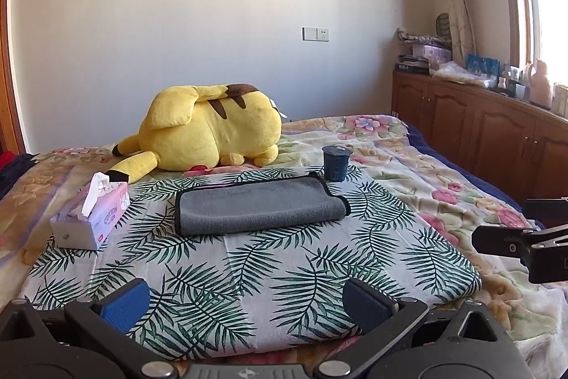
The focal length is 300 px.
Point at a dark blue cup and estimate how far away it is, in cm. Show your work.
Location: (336, 163)
Edge pixels: (336, 145), (339, 182)
Apparent span = √((339 - 336)² + (182 - 145)²) = 37 px
True span ≈ 8.4 cm
Distance from the camera = focal length · true span / apparent span = 300 · 8.4 / 37 = 68.1 cm
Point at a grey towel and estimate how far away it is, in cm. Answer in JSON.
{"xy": [259, 208], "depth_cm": 51.4}
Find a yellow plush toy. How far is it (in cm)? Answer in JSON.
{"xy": [211, 128], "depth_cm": 75.2}
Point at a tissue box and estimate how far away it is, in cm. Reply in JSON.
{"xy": [92, 216], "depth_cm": 42.2}
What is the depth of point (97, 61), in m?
1.448
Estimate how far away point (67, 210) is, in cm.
43.3
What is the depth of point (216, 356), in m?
0.279
